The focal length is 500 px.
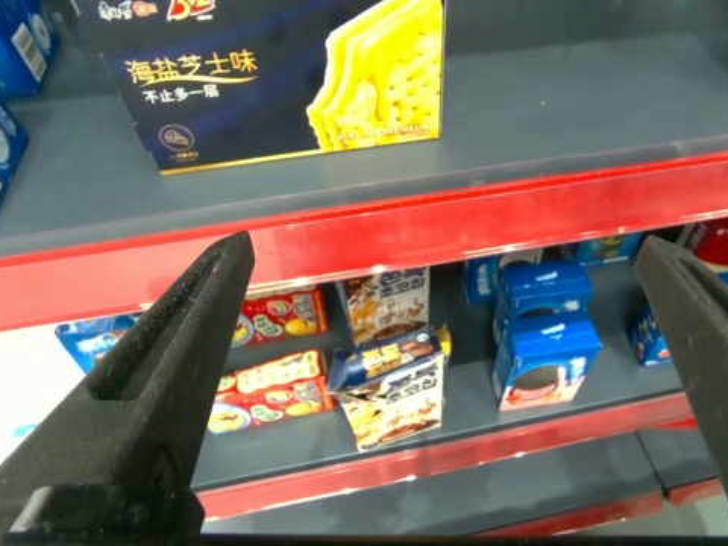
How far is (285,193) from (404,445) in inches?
15.48

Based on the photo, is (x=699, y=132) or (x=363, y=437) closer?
(x=699, y=132)

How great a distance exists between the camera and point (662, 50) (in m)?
0.332

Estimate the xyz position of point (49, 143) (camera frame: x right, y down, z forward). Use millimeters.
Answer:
(-187, -77, 310)

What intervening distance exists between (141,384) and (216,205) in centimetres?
19.6

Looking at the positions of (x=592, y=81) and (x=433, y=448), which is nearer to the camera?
(x=592, y=81)

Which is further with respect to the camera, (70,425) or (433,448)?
(433,448)

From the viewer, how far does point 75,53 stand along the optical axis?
0.369 metres

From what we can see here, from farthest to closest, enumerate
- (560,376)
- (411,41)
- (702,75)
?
1. (560,376)
2. (702,75)
3. (411,41)

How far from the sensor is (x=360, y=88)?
0.261m

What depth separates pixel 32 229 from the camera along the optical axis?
0.881 ft

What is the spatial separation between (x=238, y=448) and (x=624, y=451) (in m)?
0.744

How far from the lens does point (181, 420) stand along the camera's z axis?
0.292 feet

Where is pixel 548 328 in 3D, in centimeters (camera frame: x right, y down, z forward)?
(20.0, 6.0, 51.9)

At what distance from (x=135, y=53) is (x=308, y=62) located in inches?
3.09

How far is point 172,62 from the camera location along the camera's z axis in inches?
9.51

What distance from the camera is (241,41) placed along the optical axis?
0.238m

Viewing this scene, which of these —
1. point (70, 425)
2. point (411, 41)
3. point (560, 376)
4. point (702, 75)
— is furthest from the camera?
point (560, 376)

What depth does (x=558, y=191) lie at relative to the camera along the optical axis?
26.7cm

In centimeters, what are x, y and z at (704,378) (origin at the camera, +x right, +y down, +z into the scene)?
(6.8, 2.1, 9.2)

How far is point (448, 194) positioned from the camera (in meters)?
0.266

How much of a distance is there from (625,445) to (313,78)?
37.77 inches

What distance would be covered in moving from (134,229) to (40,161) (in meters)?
0.083
